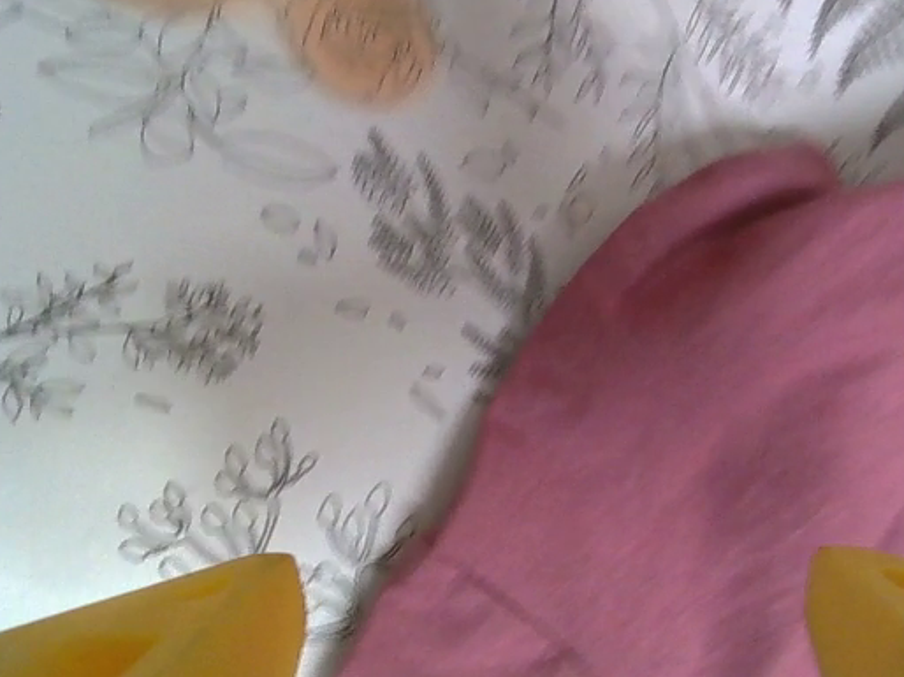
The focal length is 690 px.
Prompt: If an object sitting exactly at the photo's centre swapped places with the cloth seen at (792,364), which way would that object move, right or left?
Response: right

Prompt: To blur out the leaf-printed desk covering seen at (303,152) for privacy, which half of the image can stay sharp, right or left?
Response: right

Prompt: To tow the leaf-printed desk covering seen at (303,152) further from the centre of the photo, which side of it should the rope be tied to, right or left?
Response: left

